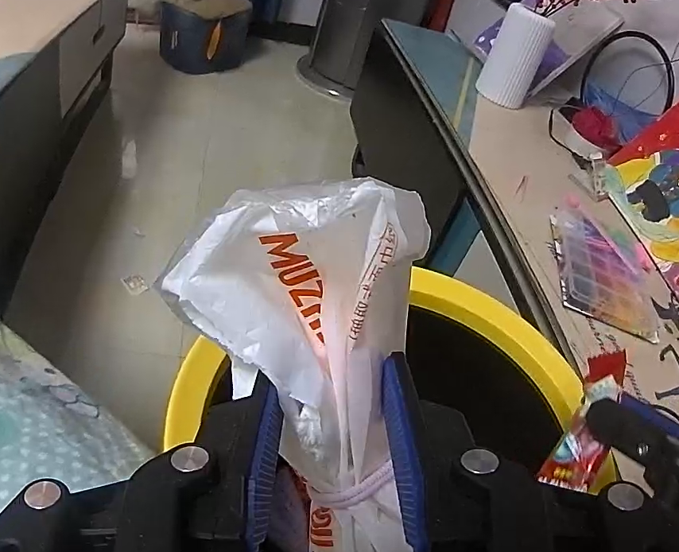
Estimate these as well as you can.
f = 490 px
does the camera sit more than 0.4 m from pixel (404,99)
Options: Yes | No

Yes

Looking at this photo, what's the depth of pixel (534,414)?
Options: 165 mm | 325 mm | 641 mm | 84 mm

325 mm

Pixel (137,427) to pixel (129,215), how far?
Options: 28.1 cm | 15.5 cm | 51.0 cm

51.0 cm

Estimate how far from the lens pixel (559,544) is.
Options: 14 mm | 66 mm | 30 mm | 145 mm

66 mm

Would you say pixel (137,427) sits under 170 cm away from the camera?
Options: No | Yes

Yes

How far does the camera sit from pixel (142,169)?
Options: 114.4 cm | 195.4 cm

114.4 cm

